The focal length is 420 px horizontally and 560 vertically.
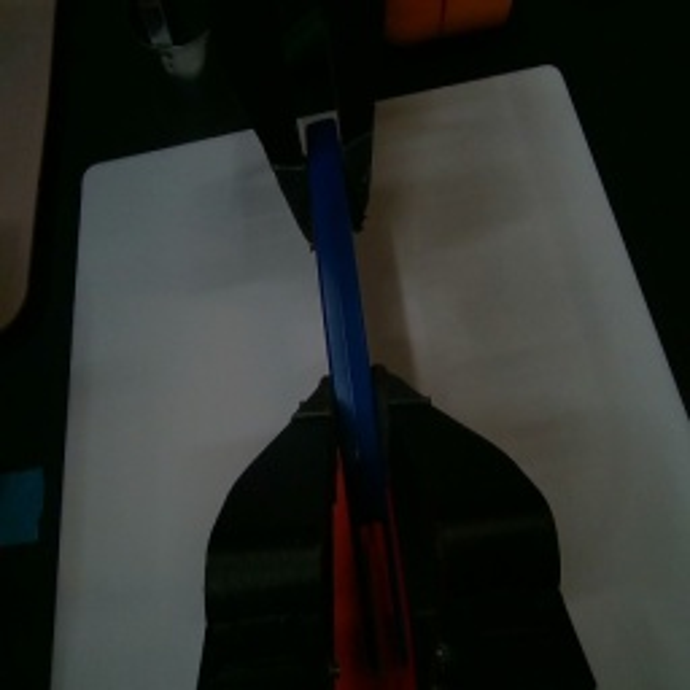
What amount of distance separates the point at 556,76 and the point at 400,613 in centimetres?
20.0

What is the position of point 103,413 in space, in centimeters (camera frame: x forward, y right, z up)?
(17.5, -10.1, -2.0)

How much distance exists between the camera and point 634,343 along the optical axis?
0.172 meters

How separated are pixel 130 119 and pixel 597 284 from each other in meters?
0.231

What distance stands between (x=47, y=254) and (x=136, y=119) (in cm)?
6.7

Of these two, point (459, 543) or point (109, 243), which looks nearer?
point (459, 543)

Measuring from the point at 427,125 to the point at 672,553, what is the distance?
166 millimetres

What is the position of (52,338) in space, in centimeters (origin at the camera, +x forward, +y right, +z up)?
(18.7, -13.1, 0.3)

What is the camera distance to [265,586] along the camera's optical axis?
70mm

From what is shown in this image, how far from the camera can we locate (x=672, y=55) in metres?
0.211

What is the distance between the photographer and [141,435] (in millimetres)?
172

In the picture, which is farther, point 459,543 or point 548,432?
point 548,432

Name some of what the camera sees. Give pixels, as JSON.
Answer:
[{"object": "blue handle", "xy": [335, 257]}]

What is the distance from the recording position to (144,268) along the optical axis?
190 mm

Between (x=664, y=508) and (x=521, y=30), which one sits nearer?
(x=664, y=508)

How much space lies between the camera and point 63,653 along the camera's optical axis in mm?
153

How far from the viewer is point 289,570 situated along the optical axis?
2.78 inches

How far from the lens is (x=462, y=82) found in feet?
0.694
